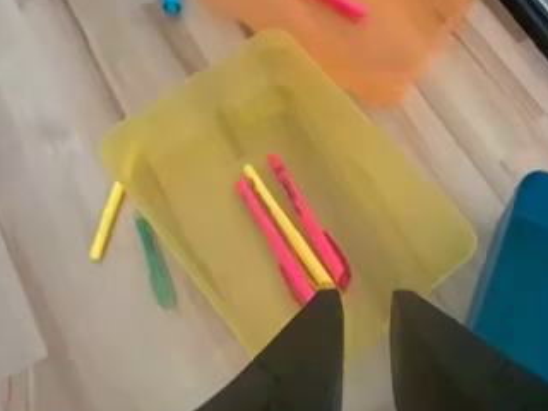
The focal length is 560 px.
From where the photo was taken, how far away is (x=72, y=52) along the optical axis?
560 mm

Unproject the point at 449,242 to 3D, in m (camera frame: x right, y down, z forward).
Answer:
(0.152, 0.032, 0.469)

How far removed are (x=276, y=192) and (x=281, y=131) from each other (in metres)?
0.062

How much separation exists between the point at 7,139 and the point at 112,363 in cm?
23.2

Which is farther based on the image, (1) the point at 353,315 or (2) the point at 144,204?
(2) the point at 144,204

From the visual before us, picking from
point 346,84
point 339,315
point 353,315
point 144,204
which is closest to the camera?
point 339,315

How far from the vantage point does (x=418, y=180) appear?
46.2cm

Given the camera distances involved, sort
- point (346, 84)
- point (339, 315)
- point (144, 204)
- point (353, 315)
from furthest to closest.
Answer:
point (346, 84)
point (144, 204)
point (353, 315)
point (339, 315)

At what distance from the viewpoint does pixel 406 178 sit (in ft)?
1.554

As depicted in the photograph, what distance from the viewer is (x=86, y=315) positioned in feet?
1.524

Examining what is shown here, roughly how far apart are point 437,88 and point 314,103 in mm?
125

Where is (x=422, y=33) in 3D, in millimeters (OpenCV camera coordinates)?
(149, -172, 549)

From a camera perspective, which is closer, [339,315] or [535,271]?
[339,315]

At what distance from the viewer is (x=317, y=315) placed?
0.091 m

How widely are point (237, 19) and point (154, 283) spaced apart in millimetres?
275

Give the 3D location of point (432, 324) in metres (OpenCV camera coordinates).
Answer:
(0.025, 0.019, 0.085)

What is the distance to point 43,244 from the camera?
0.489 metres

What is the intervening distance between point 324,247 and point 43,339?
239mm

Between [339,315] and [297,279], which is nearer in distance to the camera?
[339,315]

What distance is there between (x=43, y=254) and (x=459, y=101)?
400 millimetres

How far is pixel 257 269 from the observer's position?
47.1 centimetres

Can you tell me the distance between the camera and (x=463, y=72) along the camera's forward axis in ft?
1.751

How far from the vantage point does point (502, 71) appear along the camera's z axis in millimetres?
532
